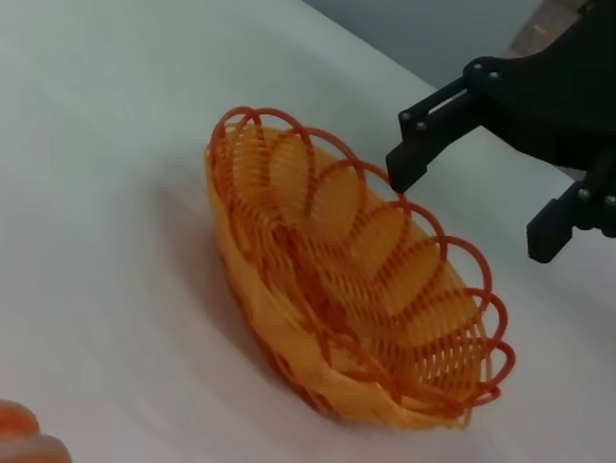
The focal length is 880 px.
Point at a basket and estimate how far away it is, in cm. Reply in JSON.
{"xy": [359, 310], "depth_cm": 39.7}
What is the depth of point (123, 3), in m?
0.600
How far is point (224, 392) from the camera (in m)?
0.334
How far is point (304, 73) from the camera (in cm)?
65.6
